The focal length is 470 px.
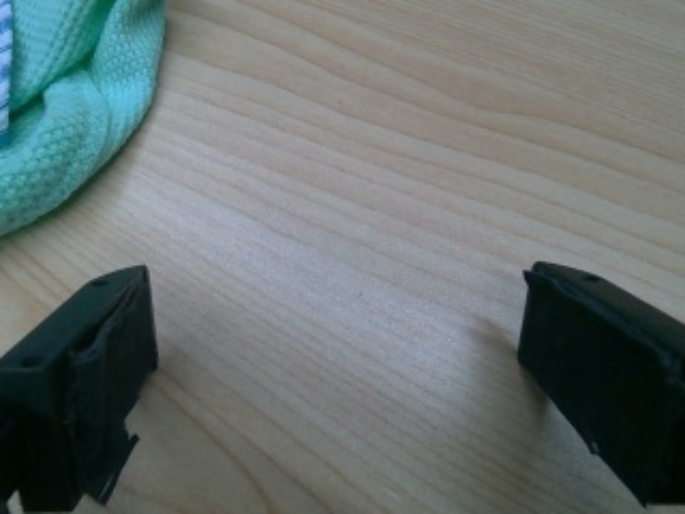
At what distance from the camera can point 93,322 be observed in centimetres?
6.5

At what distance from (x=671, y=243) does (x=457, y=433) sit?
0.253 ft

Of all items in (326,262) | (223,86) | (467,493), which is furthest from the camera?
(223,86)

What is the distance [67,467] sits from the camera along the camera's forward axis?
2.27 inches

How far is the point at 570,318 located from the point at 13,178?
0.12 meters

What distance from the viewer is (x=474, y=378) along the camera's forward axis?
10.5cm

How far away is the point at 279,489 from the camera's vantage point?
8.9cm

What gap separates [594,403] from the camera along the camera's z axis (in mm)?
75

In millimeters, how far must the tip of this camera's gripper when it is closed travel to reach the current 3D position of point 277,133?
50

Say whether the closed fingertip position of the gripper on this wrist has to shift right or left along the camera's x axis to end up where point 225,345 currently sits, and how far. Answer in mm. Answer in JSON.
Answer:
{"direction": "left", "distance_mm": 24}

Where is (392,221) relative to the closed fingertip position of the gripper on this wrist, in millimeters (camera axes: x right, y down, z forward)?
(15, -16, 10)

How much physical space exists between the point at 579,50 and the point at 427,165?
0.07 meters

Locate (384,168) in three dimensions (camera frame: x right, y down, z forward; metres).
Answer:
(0.011, -0.025, 0.131)

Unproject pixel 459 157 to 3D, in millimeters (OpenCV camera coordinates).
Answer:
(32, -28, 135)

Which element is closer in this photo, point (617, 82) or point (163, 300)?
point (163, 300)

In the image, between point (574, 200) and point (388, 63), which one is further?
point (388, 63)

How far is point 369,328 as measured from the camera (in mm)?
108

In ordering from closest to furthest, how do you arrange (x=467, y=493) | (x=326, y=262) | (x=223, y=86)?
(x=467, y=493) < (x=326, y=262) < (x=223, y=86)

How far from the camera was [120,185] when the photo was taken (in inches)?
4.75

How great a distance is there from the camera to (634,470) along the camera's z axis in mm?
69

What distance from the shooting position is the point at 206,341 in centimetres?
10.3

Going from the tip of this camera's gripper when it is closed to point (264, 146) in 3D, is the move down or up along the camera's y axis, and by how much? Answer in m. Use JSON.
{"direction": "up", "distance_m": 0.038}

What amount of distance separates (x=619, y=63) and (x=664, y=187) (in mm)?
49

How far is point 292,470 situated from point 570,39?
16.0 centimetres

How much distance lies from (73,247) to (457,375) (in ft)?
0.32

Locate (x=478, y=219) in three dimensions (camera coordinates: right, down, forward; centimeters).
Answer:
(3.5, -1.0, 12.5)
